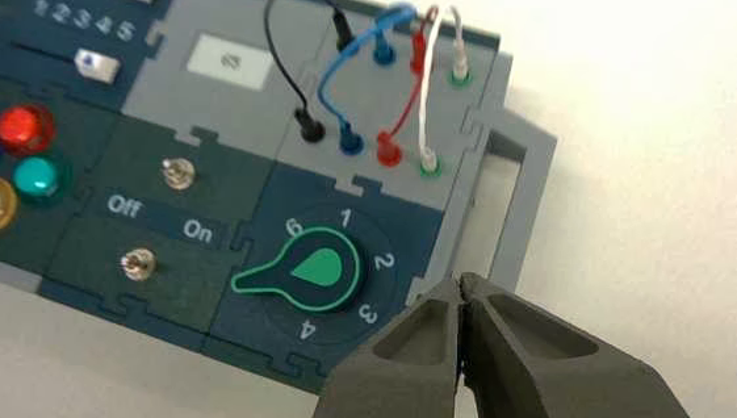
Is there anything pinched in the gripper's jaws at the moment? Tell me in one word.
Nothing
What distance is there between the surface at (x=662, y=331) and the green knob at (x=313, y=271) (meters)? Tell me briefly.
That's roughly 0.235 m.
Estimate the camera's range to the surface at (x=583, y=20). (in meters) Tell me briefly.
0.404 m or so.
For my depth test, please say which of the surface at (x=564, y=346) and the surface at (x=97, y=360) is the farther object. Tell me briefly.
The surface at (x=97, y=360) is the more distant one.
So how far away from us is the green knob at (x=313, y=271) in this picture (meters)? Tell me briefly.
I'd estimate 0.280 m.
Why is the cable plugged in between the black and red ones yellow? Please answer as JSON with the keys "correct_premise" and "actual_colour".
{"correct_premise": false, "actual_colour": "blue"}
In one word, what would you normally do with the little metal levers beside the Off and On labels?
Switch
